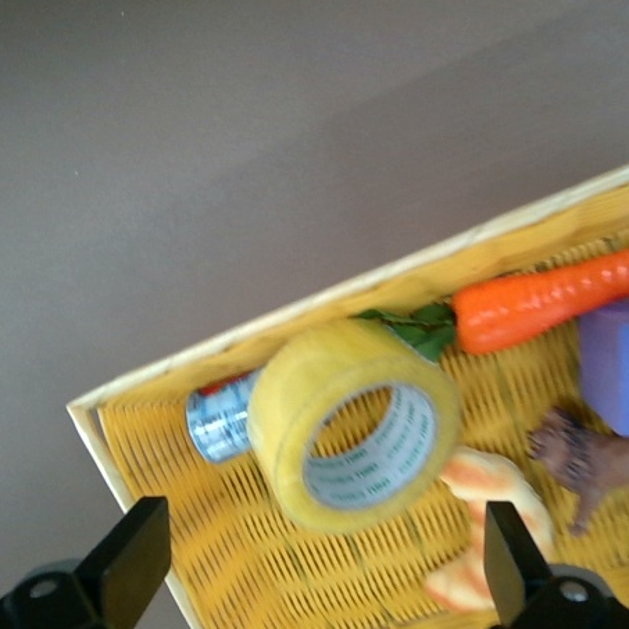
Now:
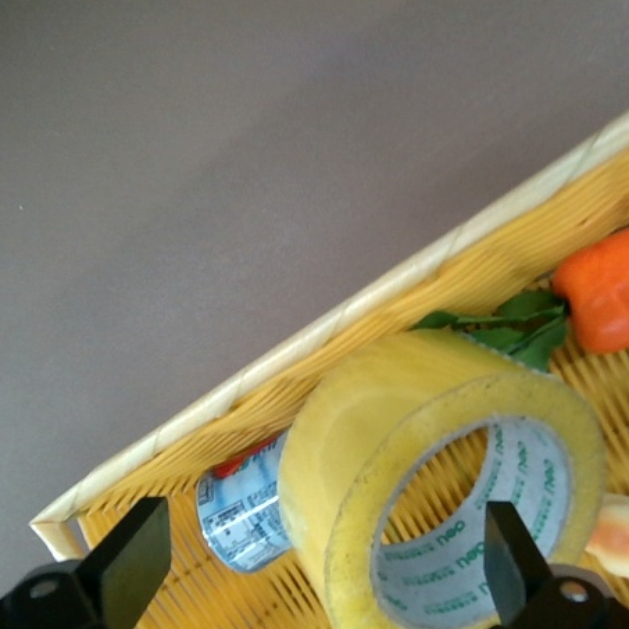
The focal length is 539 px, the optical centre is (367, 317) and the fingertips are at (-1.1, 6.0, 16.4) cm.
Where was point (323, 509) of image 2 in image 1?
[278, 422]
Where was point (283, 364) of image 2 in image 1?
[266, 327]
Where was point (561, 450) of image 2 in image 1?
[433, 410]
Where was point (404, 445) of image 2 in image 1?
[337, 390]
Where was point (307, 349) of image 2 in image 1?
[283, 320]
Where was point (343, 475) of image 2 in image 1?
[296, 402]
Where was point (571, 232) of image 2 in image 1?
[466, 273]
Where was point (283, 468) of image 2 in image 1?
[255, 395]
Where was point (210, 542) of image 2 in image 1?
[193, 438]
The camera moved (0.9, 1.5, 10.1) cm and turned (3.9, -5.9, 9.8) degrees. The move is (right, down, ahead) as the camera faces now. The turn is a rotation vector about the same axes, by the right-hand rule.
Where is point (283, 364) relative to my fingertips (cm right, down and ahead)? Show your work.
In image 1: (266, 327)
Lens distortion: small
Without the rotation = (266, 327) rotated by (-3.9, 5.9, -9.8) degrees = (328, 375)
Shift in x = 328 - 283 = 45 px
Pixels from centre = 328 - 367 = -39 px
Depth = (focal length * move right - pixels from centre * move ahead) / shift = (539 * 0.9 - (-39) * 10.1) / 45 = (485.1 - (-393.9)) / 45 = 879 / 45 = 19.5 cm
Right of the camera = (x - centre x) * depth / focal length = (283 - 367) * 19.5 / 539 = -3.0 cm
Down from the camera = (y - centre y) * depth / focal length = (364 - 317) * 19.5 / 539 = 1.7 cm
Offset = (right, down, depth) - fingertips = (-3.0, 1.7, 19.5) - (-1.1, 6.0, 16.4) = (-1.9, -4.3, 3.1) cm
Between the fingers? no
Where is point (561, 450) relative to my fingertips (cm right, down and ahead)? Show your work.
In image 1: (433, 410)
Lens distortion: small
Without the rotation = (433, 410) rotated by (-3.9, 5.9, -9.8) degrees = (510, 432)
Shift in x = 510 - 561 = -51 px
Pixels from centre = 510 - 367 = 143 px
Depth = (focal length * move right - pixels from centre * move ahead) / shift = (539 * 0.9 - 143 * 10.1) / (-51) = (485.1 - 1444.3) / (-51) = -959.2 / (-51) = 18.8 cm
Right of the camera = (x - centre x) * depth / focal length = (561 - 367) * 18.8 / 539 = 6.8 cm
Down from the camera = (y - centre y) * depth / focal length = (450 - 317) * 18.8 / 539 = 4.6 cm
Offset = (right, down, depth) - fingertips = (6.8, 4.6, 18.8) - (-1.1, 6.0, 16.4) = (7.9, -1.4, 2.4) cm
Between the fingers? no
